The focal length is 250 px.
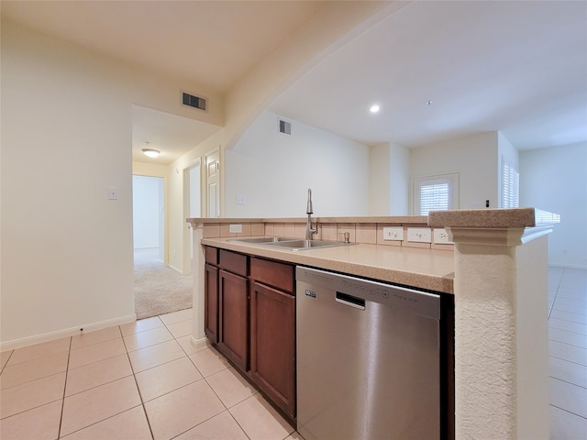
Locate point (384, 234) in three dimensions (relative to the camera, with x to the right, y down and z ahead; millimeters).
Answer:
(554, 86, 1498)

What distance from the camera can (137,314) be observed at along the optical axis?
2.77 metres

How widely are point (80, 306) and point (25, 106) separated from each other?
185 centimetres

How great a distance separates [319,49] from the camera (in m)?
2.07

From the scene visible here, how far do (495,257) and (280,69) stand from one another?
2563mm

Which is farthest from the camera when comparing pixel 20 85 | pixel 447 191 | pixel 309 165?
pixel 447 191

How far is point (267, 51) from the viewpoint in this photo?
2.57m

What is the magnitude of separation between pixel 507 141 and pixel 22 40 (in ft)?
23.9

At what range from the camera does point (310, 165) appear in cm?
432

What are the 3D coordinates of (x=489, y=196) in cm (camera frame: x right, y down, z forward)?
(363, -43, 458)

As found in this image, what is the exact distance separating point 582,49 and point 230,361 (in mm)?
4307

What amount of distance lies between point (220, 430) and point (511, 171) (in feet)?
21.9

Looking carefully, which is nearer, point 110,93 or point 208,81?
point 110,93

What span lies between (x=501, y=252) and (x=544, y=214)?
0.72 meters

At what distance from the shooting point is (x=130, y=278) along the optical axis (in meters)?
2.63

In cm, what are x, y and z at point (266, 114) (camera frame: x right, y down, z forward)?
(-40, -158, 368)

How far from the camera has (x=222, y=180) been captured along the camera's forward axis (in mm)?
3354

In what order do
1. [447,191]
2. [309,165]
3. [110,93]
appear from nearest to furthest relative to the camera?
[110,93] → [309,165] → [447,191]

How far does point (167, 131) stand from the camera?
11.3 ft

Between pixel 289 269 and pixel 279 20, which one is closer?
pixel 289 269

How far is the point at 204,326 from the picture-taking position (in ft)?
6.86

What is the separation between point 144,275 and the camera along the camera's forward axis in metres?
4.53

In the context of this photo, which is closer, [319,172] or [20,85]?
[20,85]
